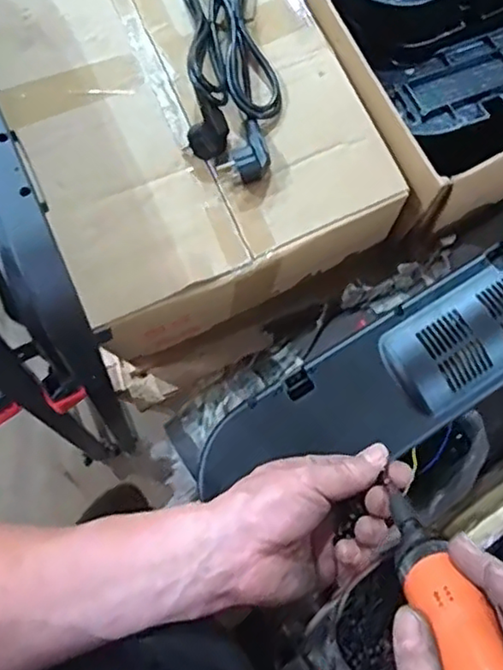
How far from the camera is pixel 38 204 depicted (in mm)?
469

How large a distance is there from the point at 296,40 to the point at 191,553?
495 mm

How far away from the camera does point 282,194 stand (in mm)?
588

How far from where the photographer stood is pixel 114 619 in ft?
1.393

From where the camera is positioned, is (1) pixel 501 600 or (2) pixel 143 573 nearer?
(1) pixel 501 600

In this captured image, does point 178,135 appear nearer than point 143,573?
No

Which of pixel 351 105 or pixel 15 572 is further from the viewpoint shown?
pixel 351 105

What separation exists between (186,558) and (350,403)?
20.7 cm

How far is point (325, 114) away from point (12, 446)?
107.6 centimetres

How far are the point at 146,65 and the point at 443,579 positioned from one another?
1.759 feet

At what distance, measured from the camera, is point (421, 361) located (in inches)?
22.41

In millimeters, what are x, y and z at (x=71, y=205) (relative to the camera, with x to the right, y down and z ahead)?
(-173, -127, 597)

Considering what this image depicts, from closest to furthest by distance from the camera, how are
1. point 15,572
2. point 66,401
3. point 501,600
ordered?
point 501,600 → point 15,572 → point 66,401

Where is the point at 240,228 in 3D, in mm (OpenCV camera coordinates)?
(-10, -104, 583)

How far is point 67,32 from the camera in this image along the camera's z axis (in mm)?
626

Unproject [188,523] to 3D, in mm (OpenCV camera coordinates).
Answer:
(-40, 121, 441)

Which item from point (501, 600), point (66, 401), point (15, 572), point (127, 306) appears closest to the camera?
point (501, 600)

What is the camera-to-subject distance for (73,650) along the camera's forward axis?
424 mm

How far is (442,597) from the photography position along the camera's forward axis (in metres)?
0.352

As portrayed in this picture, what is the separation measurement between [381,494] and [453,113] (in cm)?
41.4

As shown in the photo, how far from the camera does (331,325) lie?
64.9 cm

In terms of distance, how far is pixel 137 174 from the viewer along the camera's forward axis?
1.966ft

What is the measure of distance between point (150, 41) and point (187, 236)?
0.225 m
